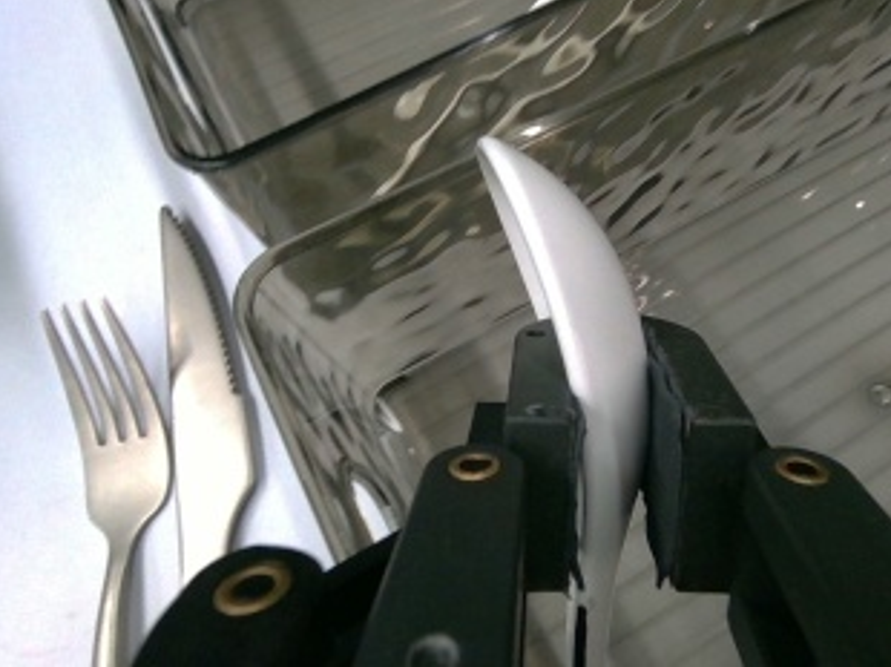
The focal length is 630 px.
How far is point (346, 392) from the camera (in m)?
0.15
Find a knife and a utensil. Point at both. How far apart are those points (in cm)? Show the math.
Knife: at (211, 441), depth ≈ 17.7 cm
Utensil: at (119, 424), depth ≈ 18.1 cm
Gap across the image ≈ 2.9 cm
Depth gap = 18.1 - 17.7 = 0.4 cm
Straight-line distance = √(gap across the image² + depth gap²) = √(2.9² + 0.4²) = 2.9 cm
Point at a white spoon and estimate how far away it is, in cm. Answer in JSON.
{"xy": [576, 283], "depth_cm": 9.0}
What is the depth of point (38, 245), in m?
0.21
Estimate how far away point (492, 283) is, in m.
0.16
